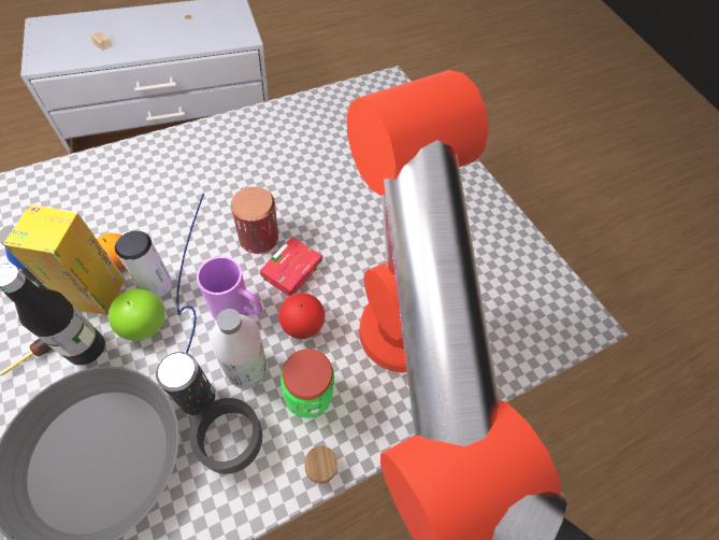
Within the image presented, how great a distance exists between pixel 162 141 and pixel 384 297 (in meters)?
0.657

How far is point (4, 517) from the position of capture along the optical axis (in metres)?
0.572

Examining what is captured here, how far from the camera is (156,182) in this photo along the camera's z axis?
91.2 cm

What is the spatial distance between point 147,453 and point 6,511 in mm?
172

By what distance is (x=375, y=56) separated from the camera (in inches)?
89.78

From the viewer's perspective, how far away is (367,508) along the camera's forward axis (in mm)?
1252

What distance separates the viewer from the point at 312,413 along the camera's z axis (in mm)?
679

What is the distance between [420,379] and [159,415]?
18.13 inches

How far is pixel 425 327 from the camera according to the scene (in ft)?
1.357

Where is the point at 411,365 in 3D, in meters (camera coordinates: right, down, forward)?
(0.046, 0.087, 0.423)

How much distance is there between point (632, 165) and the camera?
6.645 ft

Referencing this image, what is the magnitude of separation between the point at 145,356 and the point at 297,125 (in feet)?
1.933

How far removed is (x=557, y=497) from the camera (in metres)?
0.379

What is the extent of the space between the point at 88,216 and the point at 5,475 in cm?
45.5

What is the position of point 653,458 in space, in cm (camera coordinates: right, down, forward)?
(86.0, 55.2, 139.0)

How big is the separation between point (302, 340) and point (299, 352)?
0.121 meters

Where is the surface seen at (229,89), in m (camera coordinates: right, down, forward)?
(-0.414, -0.571, 1.437)

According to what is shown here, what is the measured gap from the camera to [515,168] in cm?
195.8
